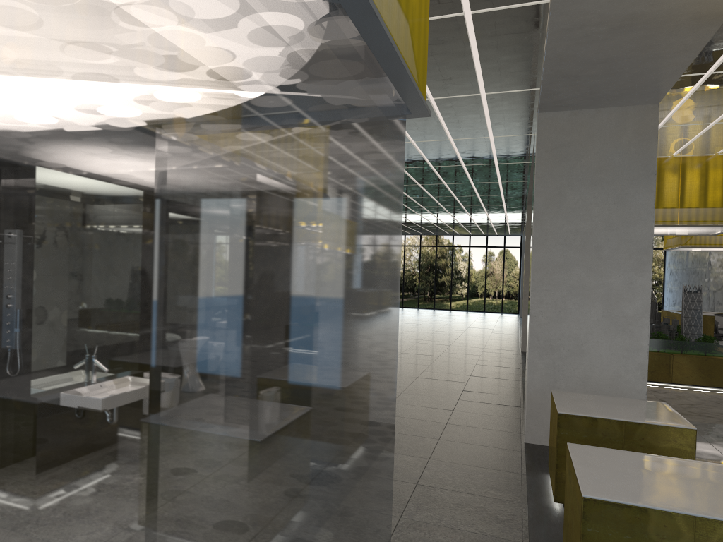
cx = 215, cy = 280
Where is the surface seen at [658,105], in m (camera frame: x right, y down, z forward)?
(6.65, -2.62, 9.02)

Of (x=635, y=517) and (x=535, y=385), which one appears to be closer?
(x=635, y=517)

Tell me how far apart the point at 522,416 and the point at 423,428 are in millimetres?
2664

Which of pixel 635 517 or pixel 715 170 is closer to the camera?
pixel 635 517

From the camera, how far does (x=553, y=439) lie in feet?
24.4

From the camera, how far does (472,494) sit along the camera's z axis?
24.3 ft

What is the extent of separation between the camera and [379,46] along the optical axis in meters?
3.13

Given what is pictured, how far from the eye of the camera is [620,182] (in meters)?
9.24

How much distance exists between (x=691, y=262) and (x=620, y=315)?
1307 inches

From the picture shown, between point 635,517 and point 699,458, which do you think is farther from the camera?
point 699,458

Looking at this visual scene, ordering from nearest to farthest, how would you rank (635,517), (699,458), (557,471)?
(635,517), (557,471), (699,458)

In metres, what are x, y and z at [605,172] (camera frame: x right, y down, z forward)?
(6.05, -1.67, 9.33)

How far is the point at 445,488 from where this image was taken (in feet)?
24.9

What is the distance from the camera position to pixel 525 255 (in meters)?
22.1

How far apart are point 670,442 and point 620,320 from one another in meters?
3.27

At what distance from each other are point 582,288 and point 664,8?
186 inches

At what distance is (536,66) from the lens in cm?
914

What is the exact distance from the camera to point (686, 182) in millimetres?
15192

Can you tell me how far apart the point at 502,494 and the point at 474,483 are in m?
0.41

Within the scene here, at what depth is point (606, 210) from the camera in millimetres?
9326

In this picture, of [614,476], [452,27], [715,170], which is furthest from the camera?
[715,170]

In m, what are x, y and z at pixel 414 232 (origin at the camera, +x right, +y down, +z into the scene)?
(15.11, -3.60, 45.55)

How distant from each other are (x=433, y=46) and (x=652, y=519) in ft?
21.6
